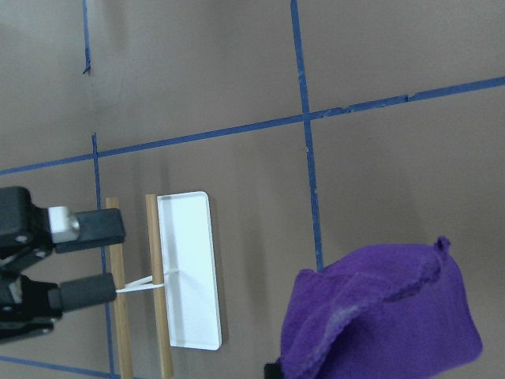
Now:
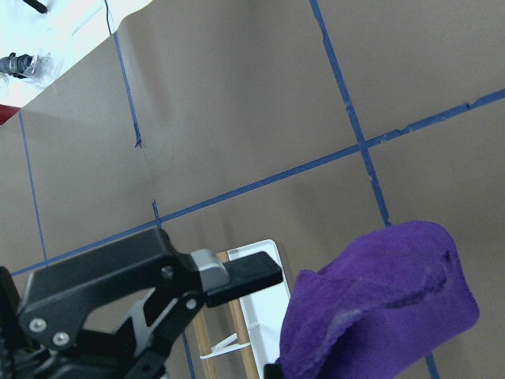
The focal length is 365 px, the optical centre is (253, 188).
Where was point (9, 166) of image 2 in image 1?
out of view
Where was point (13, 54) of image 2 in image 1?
out of view
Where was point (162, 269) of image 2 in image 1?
moved
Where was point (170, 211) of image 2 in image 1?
[109, 147]
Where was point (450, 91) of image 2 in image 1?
[394, 81]
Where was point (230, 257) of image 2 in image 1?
[159, 203]
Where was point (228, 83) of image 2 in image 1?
[190, 26]
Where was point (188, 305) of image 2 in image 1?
moved
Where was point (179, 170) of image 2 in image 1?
[125, 106]
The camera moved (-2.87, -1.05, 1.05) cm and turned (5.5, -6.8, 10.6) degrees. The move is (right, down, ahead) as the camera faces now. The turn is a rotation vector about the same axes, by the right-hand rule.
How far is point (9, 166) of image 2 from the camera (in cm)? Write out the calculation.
Match in image 1: out of view, so can't triangulate
Depth by eye ≈ 98.8 cm
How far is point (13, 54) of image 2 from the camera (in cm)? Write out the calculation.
Match in image 1: out of view, so can't triangulate
Depth by eye ≈ 114.1 cm
